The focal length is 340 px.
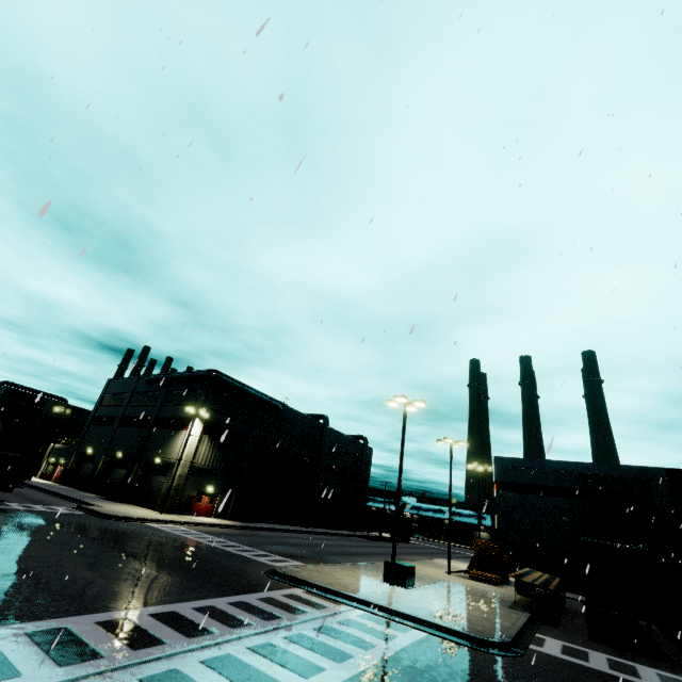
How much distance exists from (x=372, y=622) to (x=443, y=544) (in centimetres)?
7952

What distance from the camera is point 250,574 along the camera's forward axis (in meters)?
15.8

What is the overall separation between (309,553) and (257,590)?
45.9 feet

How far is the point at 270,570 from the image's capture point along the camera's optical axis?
17.0 m

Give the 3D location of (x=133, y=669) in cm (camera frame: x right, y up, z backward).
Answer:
(-398, -631, -654)

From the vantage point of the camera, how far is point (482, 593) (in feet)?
67.5

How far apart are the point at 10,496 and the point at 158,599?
27622mm

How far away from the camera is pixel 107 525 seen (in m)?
21.9

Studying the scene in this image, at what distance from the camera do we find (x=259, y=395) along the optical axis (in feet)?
139

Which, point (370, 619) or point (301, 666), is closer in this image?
point (301, 666)

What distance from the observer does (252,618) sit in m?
10.3

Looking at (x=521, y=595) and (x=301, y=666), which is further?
(x=521, y=595)

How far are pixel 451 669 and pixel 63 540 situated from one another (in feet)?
56.3

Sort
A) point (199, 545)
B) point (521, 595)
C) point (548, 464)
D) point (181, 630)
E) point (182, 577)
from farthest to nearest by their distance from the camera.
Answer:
point (548, 464)
point (521, 595)
point (199, 545)
point (182, 577)
point (181, 630)

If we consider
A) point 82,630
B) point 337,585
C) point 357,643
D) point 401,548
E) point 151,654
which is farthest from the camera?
point 401,548

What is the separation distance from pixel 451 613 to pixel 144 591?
11.8 meters

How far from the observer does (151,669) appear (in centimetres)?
665

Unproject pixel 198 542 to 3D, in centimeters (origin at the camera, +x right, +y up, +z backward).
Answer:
(-907, -1287, -2173)

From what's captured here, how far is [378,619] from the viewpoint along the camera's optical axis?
41.0 ft

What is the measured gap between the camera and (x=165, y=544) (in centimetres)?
1944

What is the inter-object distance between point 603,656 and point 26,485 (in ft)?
169

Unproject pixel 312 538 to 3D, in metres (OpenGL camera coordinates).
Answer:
(-3.09, -21.65, -37.34)

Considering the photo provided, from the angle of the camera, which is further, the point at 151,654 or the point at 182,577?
the point at 182,577
